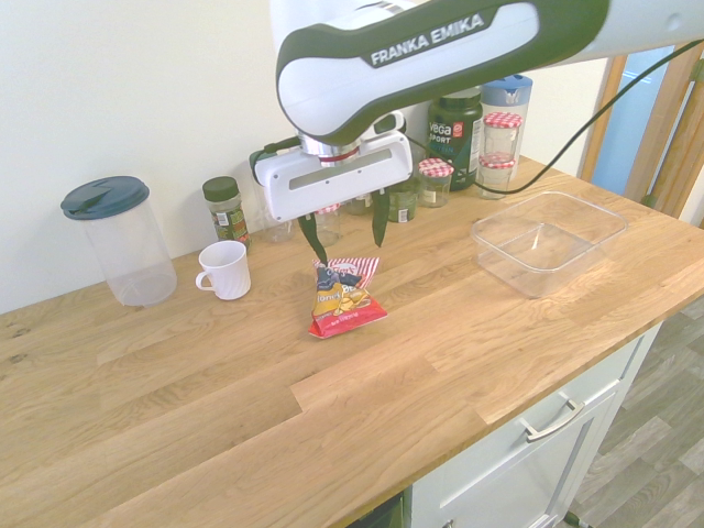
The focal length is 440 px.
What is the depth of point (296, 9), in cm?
41.9
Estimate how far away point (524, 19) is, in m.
0.263
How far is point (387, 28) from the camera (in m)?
0.303
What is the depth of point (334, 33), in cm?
33.8
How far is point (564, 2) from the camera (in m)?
0.250
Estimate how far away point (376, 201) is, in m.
0.602
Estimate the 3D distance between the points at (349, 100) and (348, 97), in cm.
0.3
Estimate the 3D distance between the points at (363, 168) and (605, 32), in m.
0.326
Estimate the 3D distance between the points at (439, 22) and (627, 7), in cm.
10.8
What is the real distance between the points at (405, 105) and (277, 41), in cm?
20.2
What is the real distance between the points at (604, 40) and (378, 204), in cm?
36.1
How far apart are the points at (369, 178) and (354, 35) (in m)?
0.256
